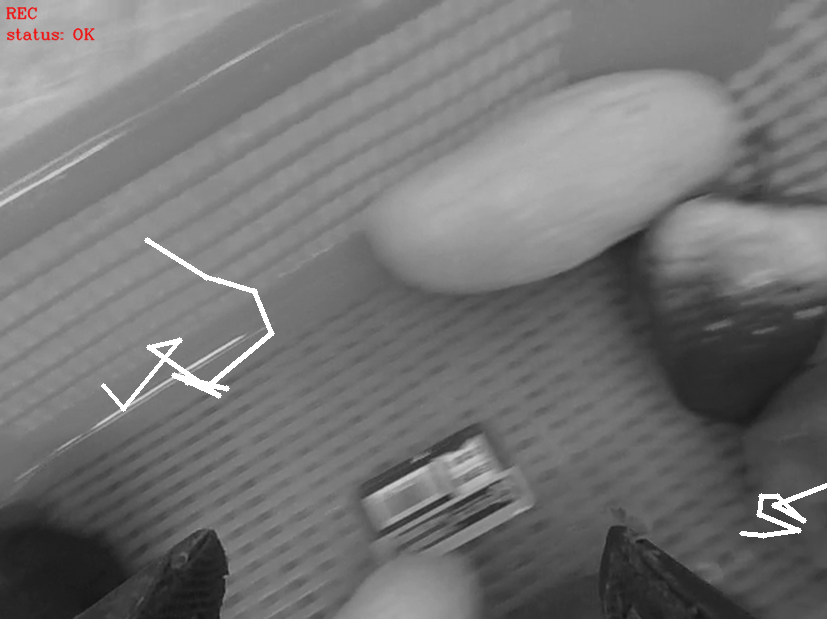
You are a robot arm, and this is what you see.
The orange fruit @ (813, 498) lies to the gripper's right.
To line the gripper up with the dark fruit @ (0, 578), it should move 11.6 cm to the left and 5.6 cm down.
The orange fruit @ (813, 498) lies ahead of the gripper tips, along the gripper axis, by 5.1 cm.
